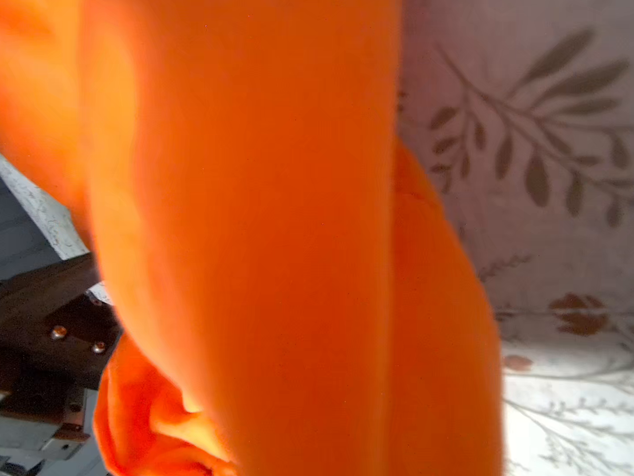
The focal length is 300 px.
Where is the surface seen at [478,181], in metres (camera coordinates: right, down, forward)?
(0.040, -0.013, 0.071)

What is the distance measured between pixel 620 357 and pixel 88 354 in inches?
9.11

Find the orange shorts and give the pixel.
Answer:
[279, 256]

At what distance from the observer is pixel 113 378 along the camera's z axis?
0.558ft

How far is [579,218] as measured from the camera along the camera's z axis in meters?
0.060

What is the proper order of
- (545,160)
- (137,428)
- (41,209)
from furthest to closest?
(41,209) → (137,428) → (545,160)

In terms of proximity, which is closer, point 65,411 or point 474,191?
point 474,191

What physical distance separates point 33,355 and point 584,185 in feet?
0.781

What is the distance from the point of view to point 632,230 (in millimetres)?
55

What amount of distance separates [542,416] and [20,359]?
0.233m

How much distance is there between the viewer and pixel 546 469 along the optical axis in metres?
0.098

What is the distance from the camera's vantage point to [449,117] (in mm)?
69

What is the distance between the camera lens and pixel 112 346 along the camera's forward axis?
0.183m

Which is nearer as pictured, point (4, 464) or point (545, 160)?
point (545, 160)

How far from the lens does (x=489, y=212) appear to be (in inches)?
2.86

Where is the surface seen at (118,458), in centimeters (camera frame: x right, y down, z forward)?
(-10.2, 10.8, 16.7)

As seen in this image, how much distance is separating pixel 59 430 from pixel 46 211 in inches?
16.19

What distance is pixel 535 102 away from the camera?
0.187 ft
